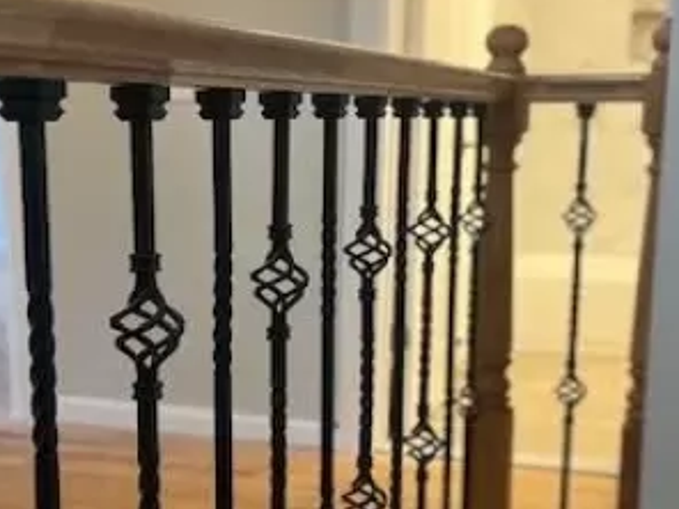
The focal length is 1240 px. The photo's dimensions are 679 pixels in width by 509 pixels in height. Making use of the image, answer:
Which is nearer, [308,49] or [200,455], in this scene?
[308,49]

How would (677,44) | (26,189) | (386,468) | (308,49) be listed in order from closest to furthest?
(26,189) < (308,49) < (677,44) < (386,468)

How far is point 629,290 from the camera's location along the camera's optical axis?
17.4 feet

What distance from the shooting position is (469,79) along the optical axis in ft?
6.48

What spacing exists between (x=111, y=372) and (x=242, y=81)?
2687 millimetres

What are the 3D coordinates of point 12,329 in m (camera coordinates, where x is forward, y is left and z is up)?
(3.71, 1.00, -0.23)

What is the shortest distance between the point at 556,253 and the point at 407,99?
407 cm

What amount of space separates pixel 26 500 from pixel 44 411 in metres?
2.22

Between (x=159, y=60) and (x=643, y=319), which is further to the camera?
(x=643, y=319)

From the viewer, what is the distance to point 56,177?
3633 mm

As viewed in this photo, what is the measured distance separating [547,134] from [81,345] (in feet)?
8.52

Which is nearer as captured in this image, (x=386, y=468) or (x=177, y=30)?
(x=177, y=30)

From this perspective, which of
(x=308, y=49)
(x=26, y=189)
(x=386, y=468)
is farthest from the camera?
(x=386, y=468)

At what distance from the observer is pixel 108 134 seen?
357cm

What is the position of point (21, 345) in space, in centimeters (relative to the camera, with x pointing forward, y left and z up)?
(367, 96, -27)

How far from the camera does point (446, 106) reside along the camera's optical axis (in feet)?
6.44

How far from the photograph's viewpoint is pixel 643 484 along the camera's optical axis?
7.86 feet

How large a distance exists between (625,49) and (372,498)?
4.25m

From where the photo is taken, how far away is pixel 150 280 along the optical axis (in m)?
1.04

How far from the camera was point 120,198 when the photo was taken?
141 inches

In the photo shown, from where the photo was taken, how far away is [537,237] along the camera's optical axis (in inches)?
223

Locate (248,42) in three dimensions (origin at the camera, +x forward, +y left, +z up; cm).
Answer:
(111, 8, 19)

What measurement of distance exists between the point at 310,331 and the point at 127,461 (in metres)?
0.63
